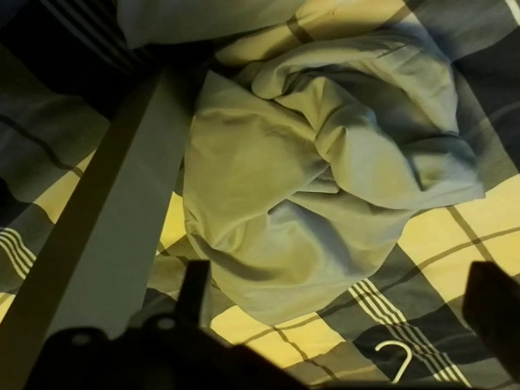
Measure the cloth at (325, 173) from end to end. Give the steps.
Real size: about 27.5 cm
Edges: (186, 215), (456, 134)
Apparent size = sqrt((456 - 186)^2 + (215 - 134)^2) = 282 px
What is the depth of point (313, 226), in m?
0.461
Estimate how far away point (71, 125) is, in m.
0.483
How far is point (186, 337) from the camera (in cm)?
11.0
